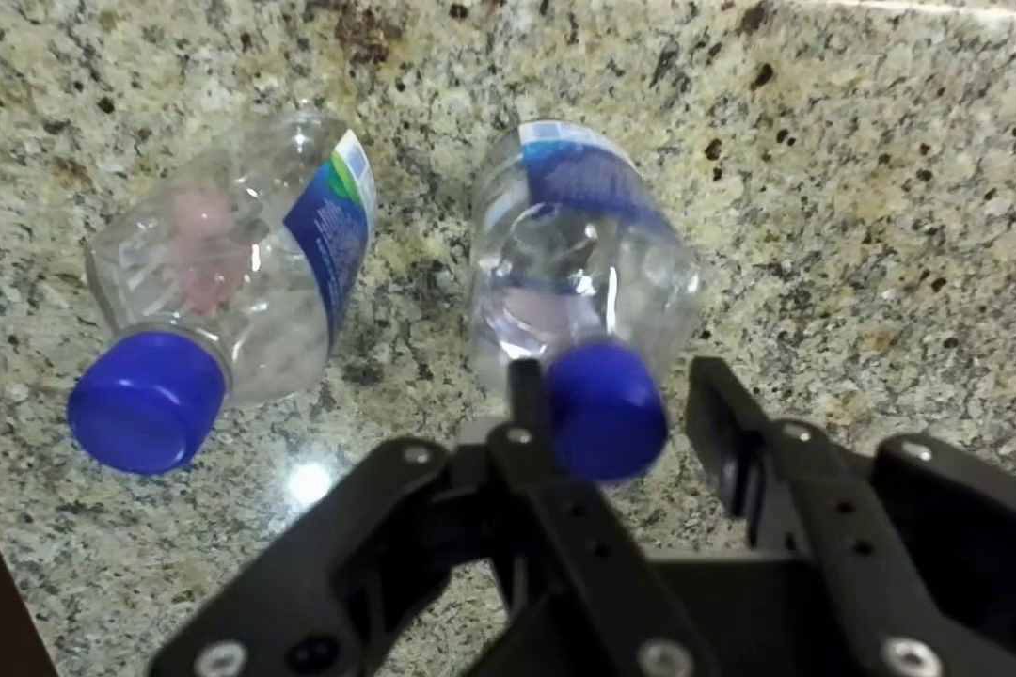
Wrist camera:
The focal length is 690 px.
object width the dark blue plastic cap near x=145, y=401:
2.9cm
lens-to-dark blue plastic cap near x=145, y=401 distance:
15.3cm
